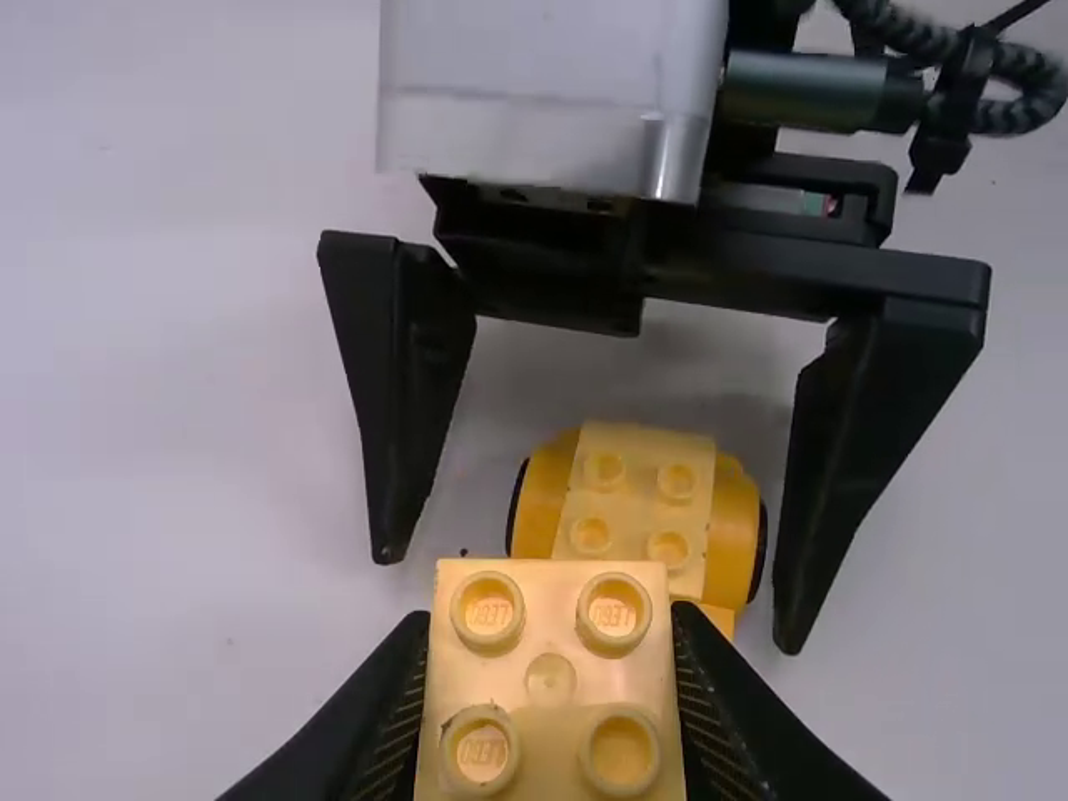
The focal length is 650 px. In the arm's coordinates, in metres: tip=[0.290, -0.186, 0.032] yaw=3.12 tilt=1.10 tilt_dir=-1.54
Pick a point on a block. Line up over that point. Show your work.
Block: pixel (551, 701)
Going straight down, the gripper lands at: (551, 643)
Offset right in the picture ≈ 0.001 m
Offset up in the picture ≈ -0.010 m
Picture right, in the arm's axes = (cos(yaw), sin(yaw)) = (cos(3.12), sin(3.12)) = (-1.000, 0.022)
Picture up, in the arm's axes = (-sin(yaw), cos(yaw)) = (-0.022, -1.000)
Move = offset right · picture right + offset up · picture up = 0.001 · (-1.000, 0.022) + (-0.010) · (-0.022, -1.000) = (-0.001, 0.010) m
Target = tip + move = (0.290, -0.186) + (-0.001, 0.010) = (0.289, -0.176) m
Distance to move = √((-0.001)² + 0.010²) = 0.010 m
Lined up already (within 0.02 m)? 0.010 < 0.02, so yes
